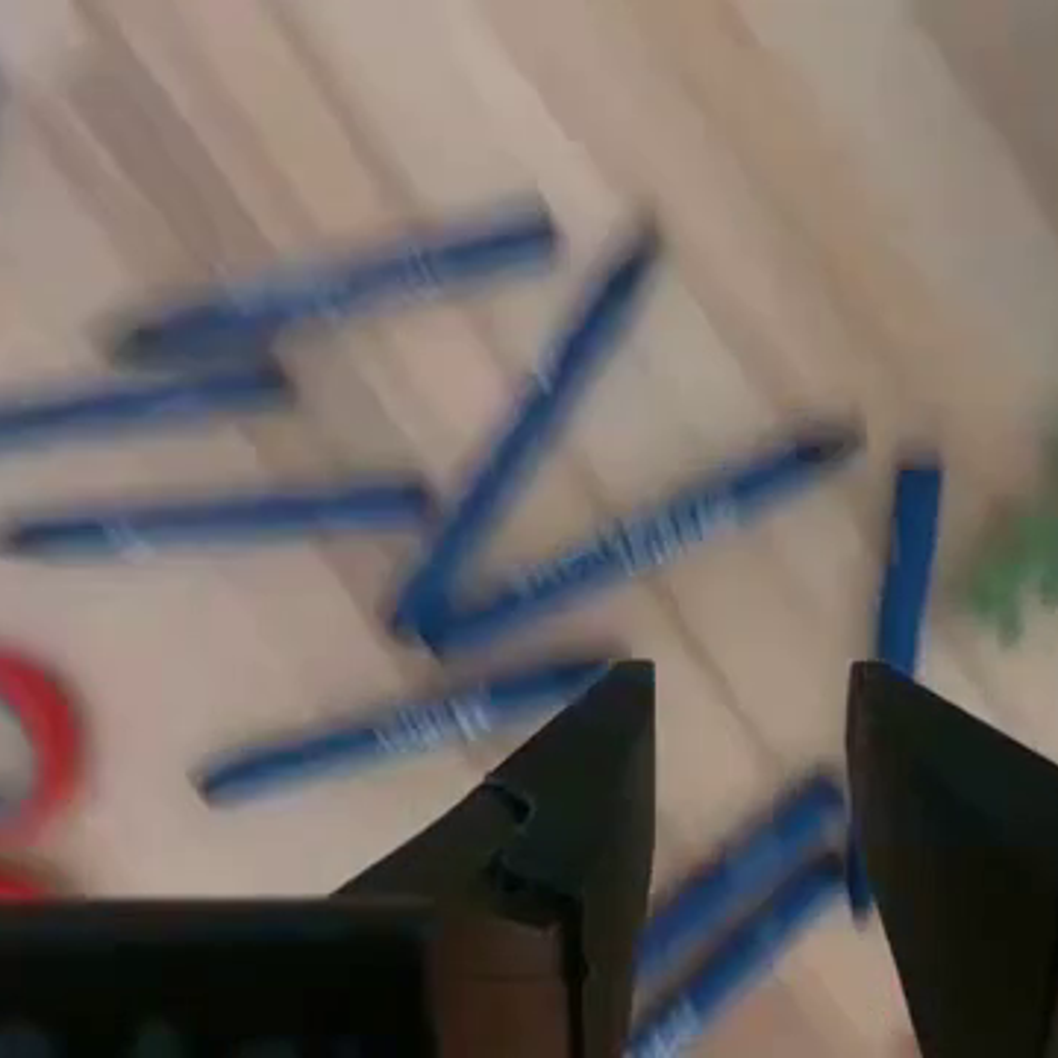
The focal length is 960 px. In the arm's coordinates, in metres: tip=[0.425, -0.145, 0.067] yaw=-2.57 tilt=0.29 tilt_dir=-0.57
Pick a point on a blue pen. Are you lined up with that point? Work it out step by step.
Blue pen: at (592, 339)
Spot straight below the gripper: (774, 601)
Error right in the picture ≈ -0.032 m
Error up in the picture ≈ 0.047 m
Picture right, in the arm's axes = (cos(yaw), sin(yaw)) = (cos(-2.57), sin(-2.57)) = (-0.841, -0.541)
Picture up, in the arm's axes = (-sin(yaw), cos(yaw)) = (0.541, -0.841)
Move = error right * picture right + error up * picture up = -0.032 * (-0.841, -0.541) + 0.047 * (0.541, -0.841) = (0.052, -0.022) m
Goal = tip + move = (0.425, -0.145) + (0.052, -0.022) = (0.477, -0.167) m
Length of the move = sqrt(0.052^2 + (-0.022)^2) = 0.056 m
Lined up (within 0.02 m)? 0.056 >= 0.02, so no
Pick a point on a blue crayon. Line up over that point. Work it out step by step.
Blue crayon: at (733, 495)
Spot straight below the gripper: (774, 601)
Error right in the picture ≈ -0.007 m
Error up in the picture ≈ 0.019 m
Picture right, in the arm's axes = (cos(yaw), sin(yaw)) = (cos(-2.57), sin(-2.57)) = (-0.841, -0.541)
Picture up, in the arm's axes = (-sin(yaw), cos(yaw)) = (0.541, -0.841)
Move = error right * picture right + error up * picture up = -0.007 * (-0.841, -0.541) + 0.019 * (0.541, -0.841) = (0.016, -0.012) m
Goal = tip + move = (0.425, -0.145) + (0.016, -0.012) = (0.441, -0.157) m
Length of the move = sqrt(0.016^2 + (-0.012)^2) = 0.02000 m
Lined up before moving (within 0.02 m)? 0.02000 >= 0.02, so no
